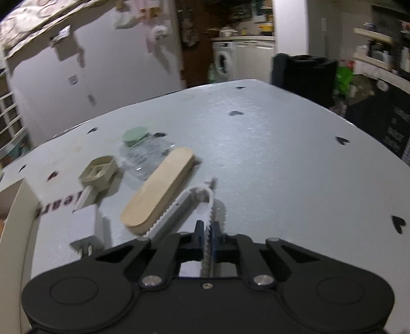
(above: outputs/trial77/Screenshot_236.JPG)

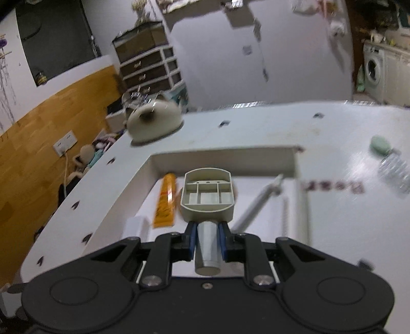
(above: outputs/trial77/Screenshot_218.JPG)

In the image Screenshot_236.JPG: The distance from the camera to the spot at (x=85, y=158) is 0.305 m.
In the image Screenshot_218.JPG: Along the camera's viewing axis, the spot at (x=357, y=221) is 0.194 m out.
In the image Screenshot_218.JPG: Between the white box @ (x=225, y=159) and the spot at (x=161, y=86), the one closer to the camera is the white box @ (x=225, y=159).
